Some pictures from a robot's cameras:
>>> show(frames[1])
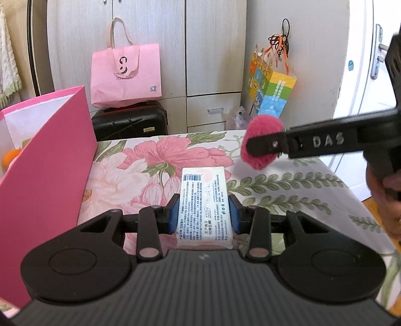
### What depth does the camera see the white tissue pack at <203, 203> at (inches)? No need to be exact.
5 inches

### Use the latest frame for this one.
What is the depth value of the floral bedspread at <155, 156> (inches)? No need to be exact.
11 inches

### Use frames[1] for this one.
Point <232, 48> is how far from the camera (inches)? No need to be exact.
35 inches

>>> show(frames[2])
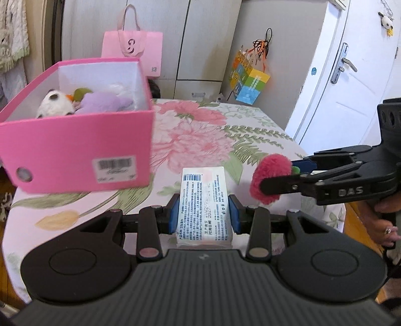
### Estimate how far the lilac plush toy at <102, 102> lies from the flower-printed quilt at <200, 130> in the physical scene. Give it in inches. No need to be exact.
8 inches

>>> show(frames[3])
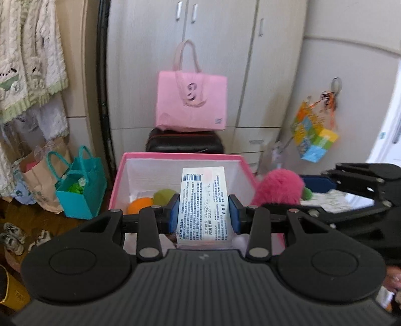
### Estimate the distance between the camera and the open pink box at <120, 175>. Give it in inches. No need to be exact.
10 inches

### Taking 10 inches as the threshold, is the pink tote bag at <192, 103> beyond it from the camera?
yep

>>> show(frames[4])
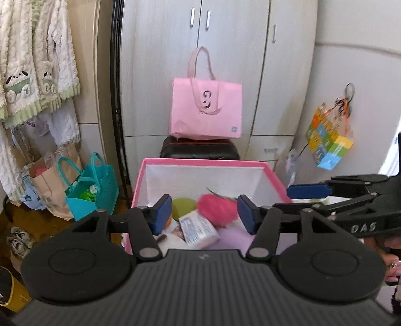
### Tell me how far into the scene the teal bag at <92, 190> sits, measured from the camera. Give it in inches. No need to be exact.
30 inches

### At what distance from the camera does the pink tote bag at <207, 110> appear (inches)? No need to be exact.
31 inches

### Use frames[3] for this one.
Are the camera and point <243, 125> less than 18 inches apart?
nope

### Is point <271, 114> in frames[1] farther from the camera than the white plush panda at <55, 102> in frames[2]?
yep

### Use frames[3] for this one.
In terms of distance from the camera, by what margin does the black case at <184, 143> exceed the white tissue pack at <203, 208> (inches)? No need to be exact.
27 inches

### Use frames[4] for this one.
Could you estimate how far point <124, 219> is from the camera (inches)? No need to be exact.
4 inches

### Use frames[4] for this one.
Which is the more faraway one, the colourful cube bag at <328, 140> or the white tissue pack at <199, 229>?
the colourful cube bag

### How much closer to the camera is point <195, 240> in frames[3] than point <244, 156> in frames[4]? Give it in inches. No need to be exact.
40 inches

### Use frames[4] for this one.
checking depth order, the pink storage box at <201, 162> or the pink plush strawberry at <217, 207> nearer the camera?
the pink plush strawberry

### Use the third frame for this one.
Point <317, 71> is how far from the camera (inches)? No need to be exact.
32 inches

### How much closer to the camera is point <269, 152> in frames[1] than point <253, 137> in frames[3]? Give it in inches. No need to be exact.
40 inches

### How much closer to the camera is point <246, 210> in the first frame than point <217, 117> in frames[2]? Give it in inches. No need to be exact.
13 inches

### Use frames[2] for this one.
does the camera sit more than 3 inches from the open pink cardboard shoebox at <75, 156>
yep

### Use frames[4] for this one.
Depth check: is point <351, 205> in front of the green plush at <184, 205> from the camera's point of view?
yep

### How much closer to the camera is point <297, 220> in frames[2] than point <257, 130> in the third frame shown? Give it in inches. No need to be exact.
41 inches

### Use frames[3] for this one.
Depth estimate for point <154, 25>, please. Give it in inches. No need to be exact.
26 inches

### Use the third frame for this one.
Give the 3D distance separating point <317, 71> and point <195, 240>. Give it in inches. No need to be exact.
43 inches

